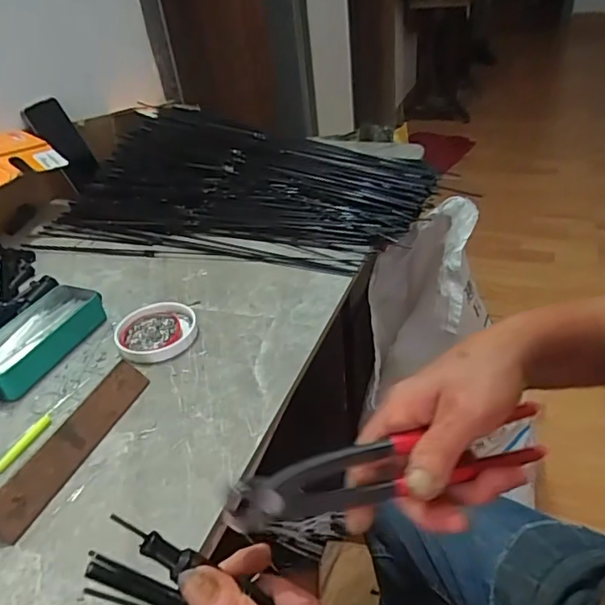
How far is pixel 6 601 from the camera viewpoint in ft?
1.231

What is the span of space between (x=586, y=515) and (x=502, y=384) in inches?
46.57

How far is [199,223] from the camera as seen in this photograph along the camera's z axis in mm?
802

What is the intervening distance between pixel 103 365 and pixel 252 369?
0.167 metres

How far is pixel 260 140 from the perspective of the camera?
90.6 centimetres

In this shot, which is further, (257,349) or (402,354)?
(402,354)

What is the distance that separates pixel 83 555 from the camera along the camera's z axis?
0.398 meters

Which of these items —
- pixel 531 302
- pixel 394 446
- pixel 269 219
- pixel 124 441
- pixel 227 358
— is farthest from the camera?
pixel 531 302

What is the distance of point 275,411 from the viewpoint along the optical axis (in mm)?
491

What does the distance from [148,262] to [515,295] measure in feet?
5.552

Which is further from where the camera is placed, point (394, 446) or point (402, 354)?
point (402, 354)

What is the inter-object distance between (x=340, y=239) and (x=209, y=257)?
187 millimetres

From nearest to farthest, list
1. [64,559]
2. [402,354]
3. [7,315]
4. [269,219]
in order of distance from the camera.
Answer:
1. [64,559]
2. [7,315]
3. [269,219]
4. [402,354]

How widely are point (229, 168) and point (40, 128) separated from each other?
351 millimetres

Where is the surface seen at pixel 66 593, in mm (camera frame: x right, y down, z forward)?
(-167, 206, 374)

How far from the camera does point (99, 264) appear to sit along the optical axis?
0.754 m

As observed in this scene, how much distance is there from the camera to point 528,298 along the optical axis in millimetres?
2062

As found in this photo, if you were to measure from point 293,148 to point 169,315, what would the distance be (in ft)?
1.328

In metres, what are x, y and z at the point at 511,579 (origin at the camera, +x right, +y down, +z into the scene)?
(0.209, 0.277, 0.528)

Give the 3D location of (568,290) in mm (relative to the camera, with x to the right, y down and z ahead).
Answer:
(1082, -48, 2146)

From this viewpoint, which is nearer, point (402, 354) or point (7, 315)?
point (7, 315)

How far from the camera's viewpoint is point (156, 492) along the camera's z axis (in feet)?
1.432

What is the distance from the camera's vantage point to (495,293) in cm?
205.4
